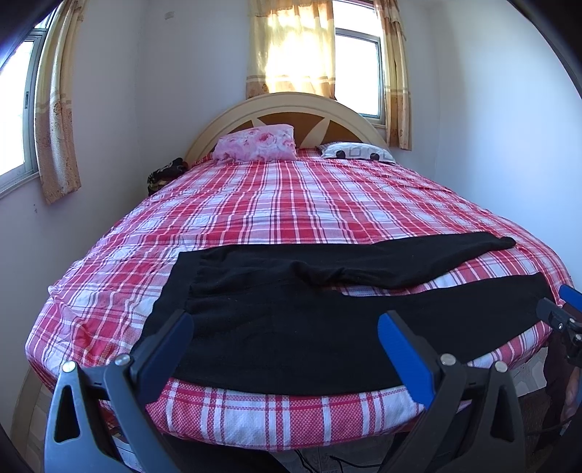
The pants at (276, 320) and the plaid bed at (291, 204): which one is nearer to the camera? The pants
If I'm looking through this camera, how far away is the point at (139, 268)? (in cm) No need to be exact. 38 cm
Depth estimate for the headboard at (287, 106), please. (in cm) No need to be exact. 160 cm
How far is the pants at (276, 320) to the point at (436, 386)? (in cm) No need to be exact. 24 cm
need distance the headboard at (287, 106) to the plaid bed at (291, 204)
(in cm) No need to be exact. 143 cm
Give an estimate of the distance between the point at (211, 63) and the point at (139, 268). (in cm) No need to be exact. 198 cm
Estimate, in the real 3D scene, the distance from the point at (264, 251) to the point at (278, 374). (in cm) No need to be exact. 26 cm
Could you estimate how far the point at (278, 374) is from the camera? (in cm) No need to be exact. 22 cm
